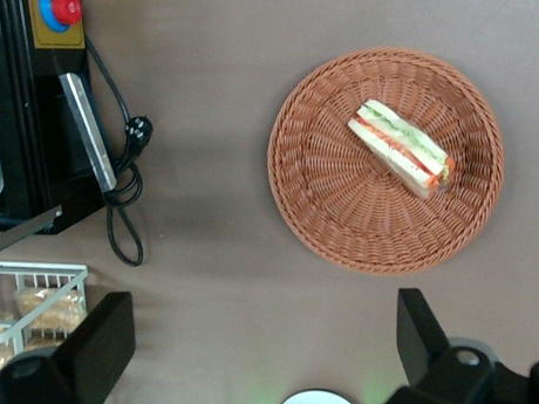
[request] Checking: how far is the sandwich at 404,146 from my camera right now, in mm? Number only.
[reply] 525
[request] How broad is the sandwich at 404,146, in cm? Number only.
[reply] 5.2
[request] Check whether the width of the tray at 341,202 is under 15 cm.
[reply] No.
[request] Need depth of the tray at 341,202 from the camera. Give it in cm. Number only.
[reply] 63.5
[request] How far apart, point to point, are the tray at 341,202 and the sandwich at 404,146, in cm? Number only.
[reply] 15.1
